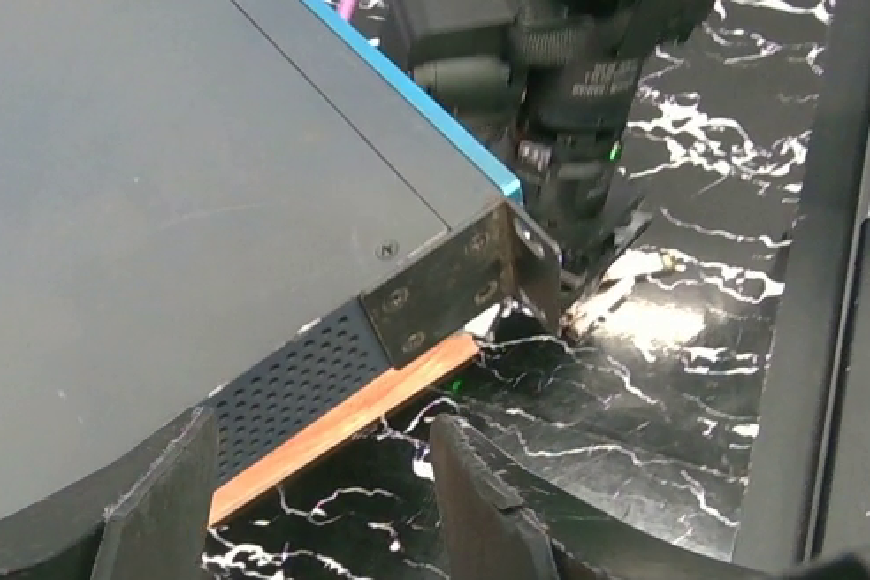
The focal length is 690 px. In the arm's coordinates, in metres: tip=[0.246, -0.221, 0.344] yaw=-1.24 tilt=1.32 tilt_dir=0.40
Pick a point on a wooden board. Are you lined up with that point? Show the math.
Wooden board: at (395, 388)
Where the gripper would land if lowered straight down: (324, 435)
Error right in the picture ~ -0.026 m, ignoring height (the point only appears right of the landing spot because of the viewpoint)
Error up in the picture ~ 0.138 m
Picture right, in the arm's axes = (cos(yaw), sin(yaw)) = (cos(-1.24), sin(-1.24)) = (0.325, -0.946)
Picture up, in the arm's axes = (-sin(yaw), cos(yaw)) = (0.946, 0.325)
Move = error right * picture right + error up * picture up = -0.026 * (0.325, -0.946) + 0.138 * (0.946, 0.325) = (0.122, 0.069) m
Target = tip + move = (0.246, -0.221) + (0.122, 0.069) = (0.368, -0.152) m
Distance to move = sqrt(0.122**2 + 0.069**2) = 0.140 m
Lined up (within 0.02 m)? 0.140 >= 0.02, so no
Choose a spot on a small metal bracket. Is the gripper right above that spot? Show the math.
Small metal bracket: at (501, 259)
Where the gripper would land if lowered straight down: (324, 435)
Error right in the picture ~ 0.042 m
Error up in the picture ~ 0.048 m
Picture right, in the arm's axes = (cos(yaw), sin(yaw)) = (cos(-1.24), sin(-1.24)) = (0.325, -0.946)
Picture up, in the arm's axes = (-sin(yaw), cos(yaw)) = (0.946, 0.325)
Move = error right * picture right + error up * picture up = 0.042 * (0.325, -0.946) + 0.048 * (0.946, 0.325) = (0.059, -0.024) m
Target = tip + move = (0.246, -0.221) + (0.059, -0.024) = (0.305, -0.245) m
Distance to move = sqrt(0.059**2 + (-0.024)**2) = 0.064 m
Lined up (within 0.02 m)? 0.064 >= 0.02, so no
